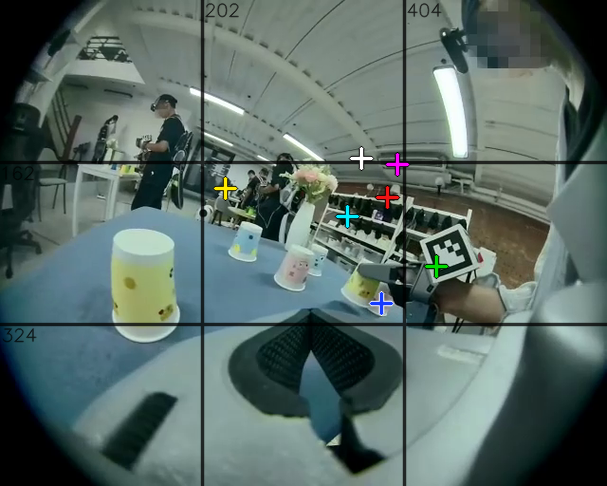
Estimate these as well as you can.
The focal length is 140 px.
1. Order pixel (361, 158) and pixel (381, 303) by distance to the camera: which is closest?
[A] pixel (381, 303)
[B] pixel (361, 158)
[A] pixel (381, 303)
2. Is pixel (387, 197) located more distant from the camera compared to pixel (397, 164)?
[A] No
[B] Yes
[B] Yes
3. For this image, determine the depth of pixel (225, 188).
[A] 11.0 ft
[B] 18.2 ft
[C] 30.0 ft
[A] 11.0 ft
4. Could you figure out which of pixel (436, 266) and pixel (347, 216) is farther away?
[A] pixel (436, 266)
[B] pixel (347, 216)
[B] pixel (347, 216)
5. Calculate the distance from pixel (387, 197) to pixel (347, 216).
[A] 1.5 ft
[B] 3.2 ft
[B] 3.2 ft
